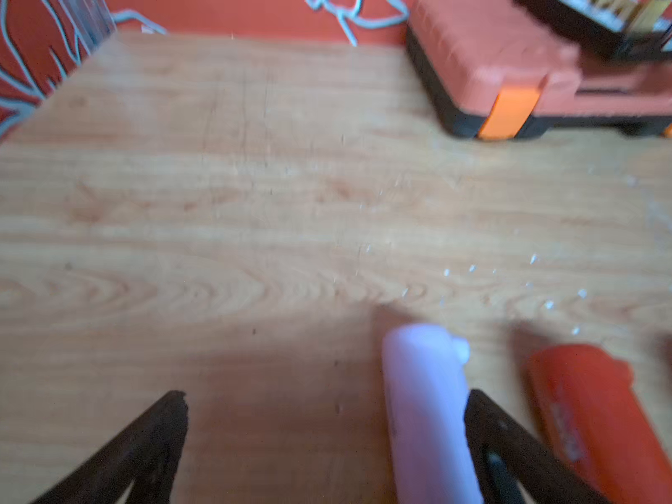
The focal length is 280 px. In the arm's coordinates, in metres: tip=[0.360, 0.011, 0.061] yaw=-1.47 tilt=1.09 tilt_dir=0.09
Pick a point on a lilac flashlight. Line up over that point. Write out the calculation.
Lilac flashlight: pixel (426, 406)
Where the gripper would land: (321, 421)
Offset right in the picture ≈ 0.044 m
Offset up in the picture ≈ 0.003 m
Picture right, in the arm's axes = (cos(yaw), sin(yaw)) = (cos(-1.47), sin(-1.47)) = (0.101, -0.995)
Picture up, in the arm's axes = (-sin(yaw), cos(yaw)) = (0.995, 0.101)
Move = offset right · picture right + offset up · picture up = 0.044 · (0.101, -0.995) + 0.003 · (0.995, 0.101) = (0.007, -0.043) m
New position = tip + move = (0.360, 0.011) + (0.007, -0.043) = (0.367, -0.032) m
Distance to move = √(0.007² + (-0.043)²) = 0.044 m
Lined up to begin with (within 0.02 m)? 0.044 ≥ 0.02, so no
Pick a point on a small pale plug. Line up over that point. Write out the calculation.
Small pale plug: pixel (460, 349)
Where the gripper would land: (321, 421)
Offset right in the picture ≈ 0.067 m
Offset up in the picture ≈ 0.025 m
Picture right, in the arm's axes = (cos(yaw), sin(yaw)) = (cos(-1.47), sin(-1.47)) = (0.101, -0.995)
Picture up, in the arm's axes = (-sin(yaw), cos(yaw)) = (0.995, 0.101)
Move = offset right · picture right + offset up · picture up = 0.067 · (0.101, -0.995) + 0.025 · (0.995, 0.101) = (0.032, -0.064) m
New position = tip + move = (0.360, 0.011) + (0.032, -0.064) = (0.392, -0.053) m
Distance to move = √(0.032² + (-0.064)²) = 0.072 m
Lined up to begin with (within 0.02 m)? 0.072 ≥ 0.02, so no
